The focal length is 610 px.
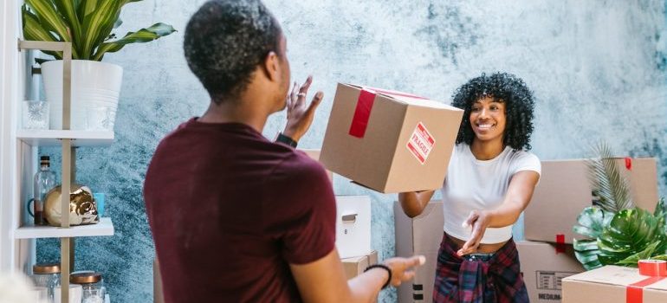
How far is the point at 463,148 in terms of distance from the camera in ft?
7.66

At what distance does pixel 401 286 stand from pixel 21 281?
8.45ft

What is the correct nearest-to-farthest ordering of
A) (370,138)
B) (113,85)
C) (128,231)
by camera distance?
(370,138) < (113,85) < (128,231)

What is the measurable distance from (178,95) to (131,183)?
0.43 metres

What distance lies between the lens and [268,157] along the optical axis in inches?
34.4

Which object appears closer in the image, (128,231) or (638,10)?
(128,231)

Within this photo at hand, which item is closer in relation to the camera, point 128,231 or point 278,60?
point 278,60

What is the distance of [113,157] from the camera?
2566 mm

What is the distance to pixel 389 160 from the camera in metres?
1.47

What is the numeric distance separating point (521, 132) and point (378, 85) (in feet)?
3.30

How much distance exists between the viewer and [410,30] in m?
3.20

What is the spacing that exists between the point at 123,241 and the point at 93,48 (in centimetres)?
95

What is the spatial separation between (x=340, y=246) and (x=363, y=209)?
8.0 inches

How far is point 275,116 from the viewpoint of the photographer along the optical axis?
290 cm

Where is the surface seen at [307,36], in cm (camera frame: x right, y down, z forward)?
(-13, -56, 297)

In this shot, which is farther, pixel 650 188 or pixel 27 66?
pixel 650 188

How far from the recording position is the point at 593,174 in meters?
2.62

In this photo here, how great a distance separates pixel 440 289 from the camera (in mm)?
2184

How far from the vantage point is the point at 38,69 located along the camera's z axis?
2053 mm

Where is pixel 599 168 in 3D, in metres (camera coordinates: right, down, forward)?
(1.13, 0.07, 2.59)

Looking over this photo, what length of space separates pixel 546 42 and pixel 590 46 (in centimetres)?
35

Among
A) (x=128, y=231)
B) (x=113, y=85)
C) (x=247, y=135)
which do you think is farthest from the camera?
(x=128, y=231)

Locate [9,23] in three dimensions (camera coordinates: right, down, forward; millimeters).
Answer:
(-810, -319, 1518)
